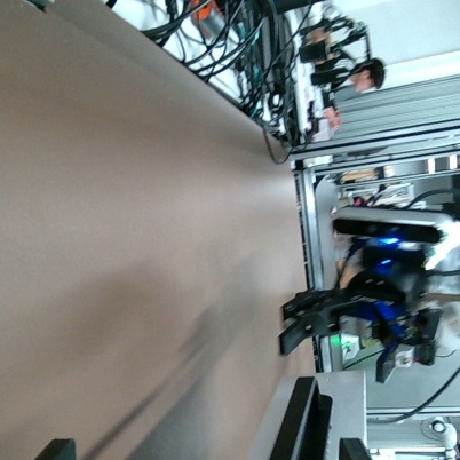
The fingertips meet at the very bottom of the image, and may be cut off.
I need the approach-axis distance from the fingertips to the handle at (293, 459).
approx. 5.2 cm
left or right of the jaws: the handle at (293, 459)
right
